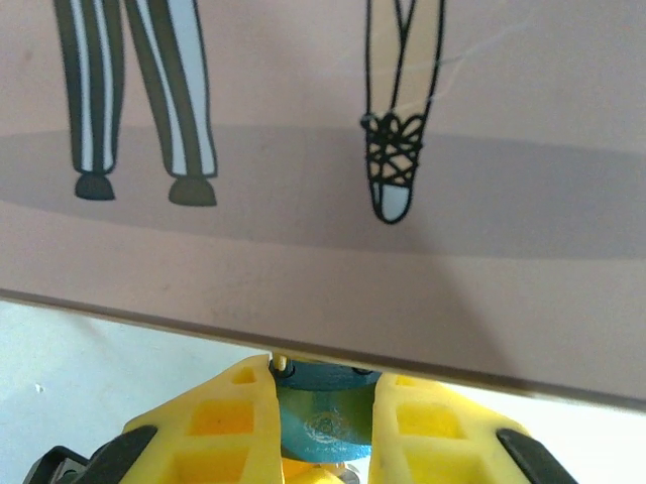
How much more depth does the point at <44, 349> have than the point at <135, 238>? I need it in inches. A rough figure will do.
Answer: 6
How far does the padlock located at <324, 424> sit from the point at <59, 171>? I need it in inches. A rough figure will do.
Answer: 3
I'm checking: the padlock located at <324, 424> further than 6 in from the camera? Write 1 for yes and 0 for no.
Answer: 0
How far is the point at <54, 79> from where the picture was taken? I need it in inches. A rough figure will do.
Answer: 2
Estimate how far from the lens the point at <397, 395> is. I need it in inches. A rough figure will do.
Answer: 3
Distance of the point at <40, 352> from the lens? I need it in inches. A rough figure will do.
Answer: 8
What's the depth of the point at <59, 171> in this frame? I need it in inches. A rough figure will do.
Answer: 2
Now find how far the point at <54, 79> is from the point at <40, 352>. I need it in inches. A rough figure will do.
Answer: 8
